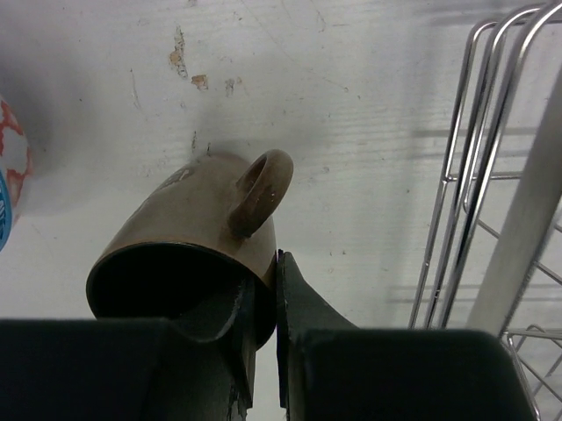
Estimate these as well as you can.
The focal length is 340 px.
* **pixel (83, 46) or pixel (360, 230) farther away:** pixel (360, 230)
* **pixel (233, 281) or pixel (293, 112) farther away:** pixel (293, 112)
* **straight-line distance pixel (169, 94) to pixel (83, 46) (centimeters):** 4.1
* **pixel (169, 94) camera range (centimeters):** 16.5
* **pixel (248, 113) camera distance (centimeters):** 16.9
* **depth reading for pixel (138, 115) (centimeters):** 17.1
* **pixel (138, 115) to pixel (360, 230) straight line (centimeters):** 13.7
